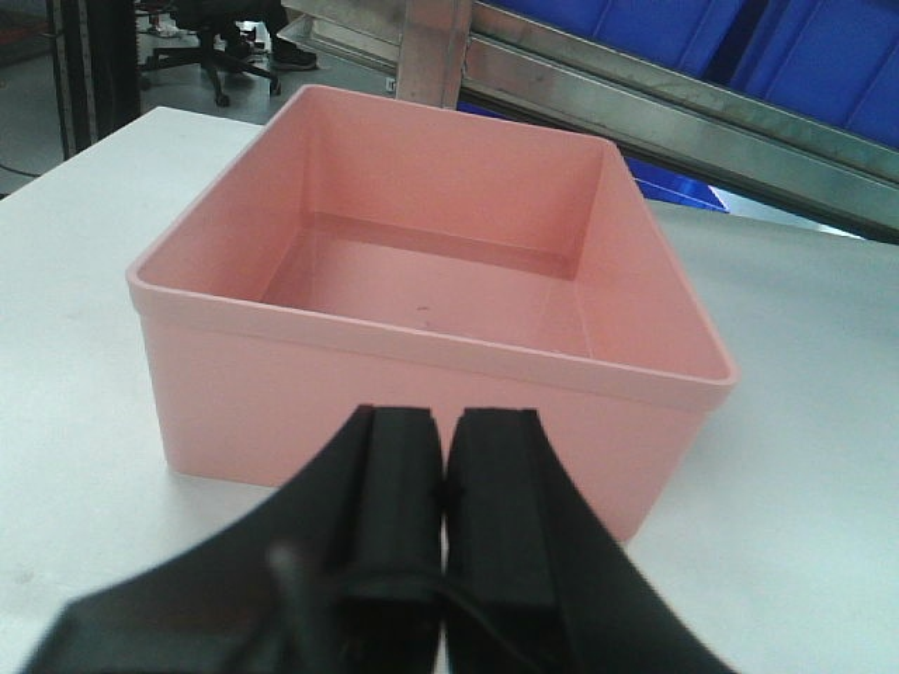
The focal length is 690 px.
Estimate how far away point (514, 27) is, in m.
0.721
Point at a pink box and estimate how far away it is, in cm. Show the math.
Position in the image: (422, 381)
Edge pixels: (137, 262), (727, 352)
Apparent span = √((727 − 137)² + (352 − 262)²) = 597 px
True span ≈ 22.9 cm
Depth = focal length × true span / apparent span = 690 × 22.9 / 597 = 26.5 cm
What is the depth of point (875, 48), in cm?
69.0
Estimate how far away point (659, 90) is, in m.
0.747
